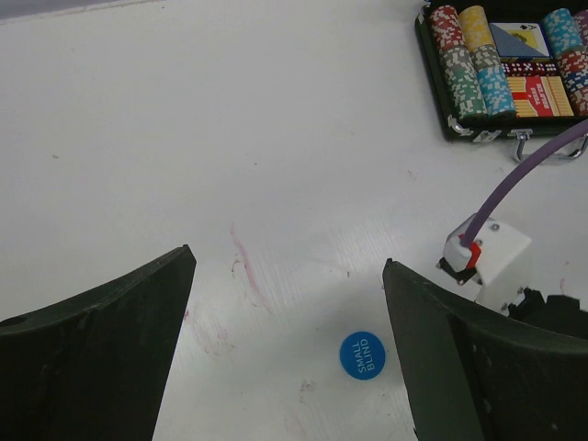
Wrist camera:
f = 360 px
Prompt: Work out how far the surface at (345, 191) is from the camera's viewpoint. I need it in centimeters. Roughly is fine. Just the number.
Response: 45

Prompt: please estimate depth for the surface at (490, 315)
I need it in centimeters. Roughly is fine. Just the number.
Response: 9

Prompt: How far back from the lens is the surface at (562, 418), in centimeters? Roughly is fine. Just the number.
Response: 6

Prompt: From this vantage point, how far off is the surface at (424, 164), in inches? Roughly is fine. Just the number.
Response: 19

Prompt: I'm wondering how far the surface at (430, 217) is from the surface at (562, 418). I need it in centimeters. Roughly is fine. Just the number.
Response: 42

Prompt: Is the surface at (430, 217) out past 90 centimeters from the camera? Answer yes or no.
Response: No

